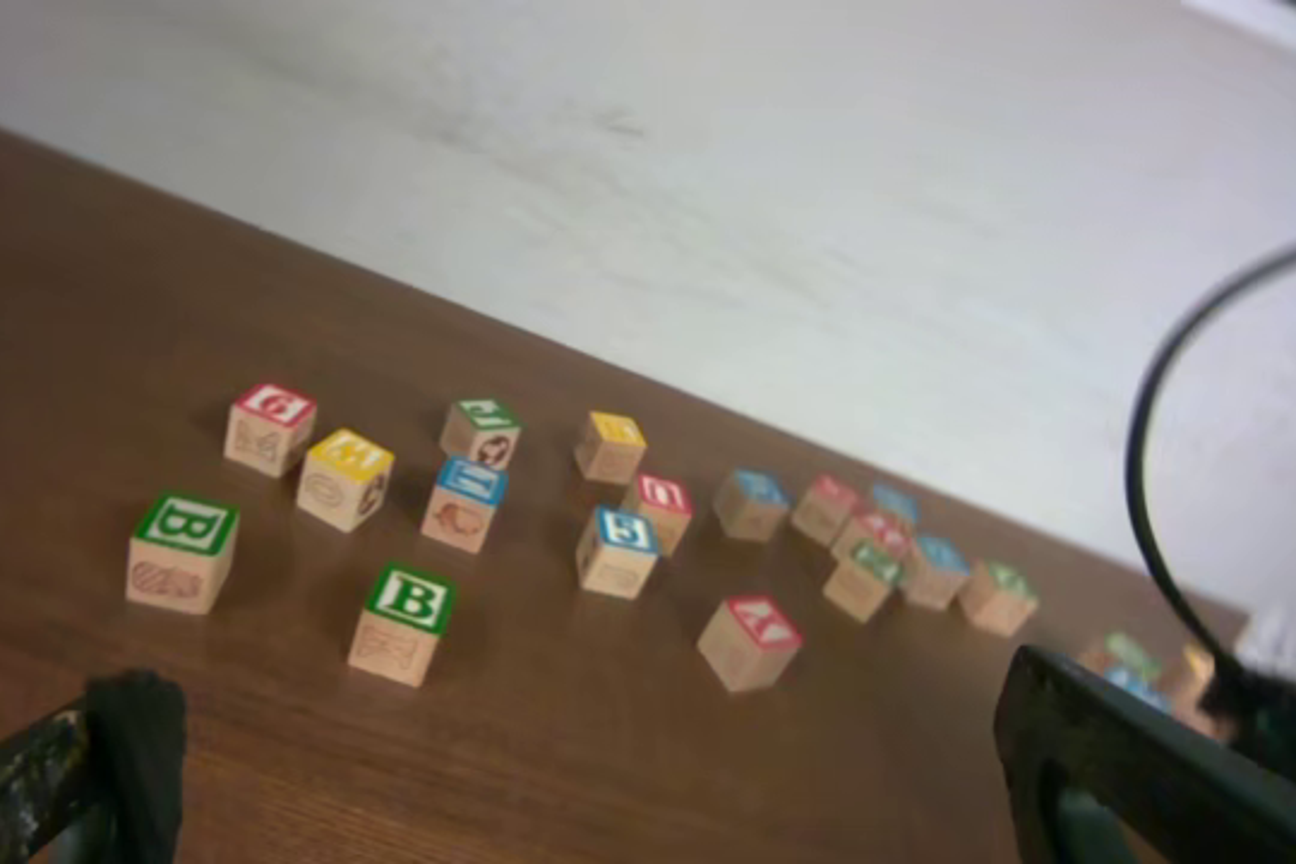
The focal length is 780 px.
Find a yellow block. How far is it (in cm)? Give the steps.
Pixel: (351, 454)
Opposite edges: (326, 441), (383, 472)
Size in pixels = √((383 − 326)² + (472 − 441)²) = 65 px
Real size ≈ 3.1 cm
Depth = focal length × real size / size in pixels = 780 × 3.1 / 65 = 37.2 cm
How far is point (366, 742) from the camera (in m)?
0.276
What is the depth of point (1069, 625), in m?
0.537
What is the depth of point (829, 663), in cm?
40.6
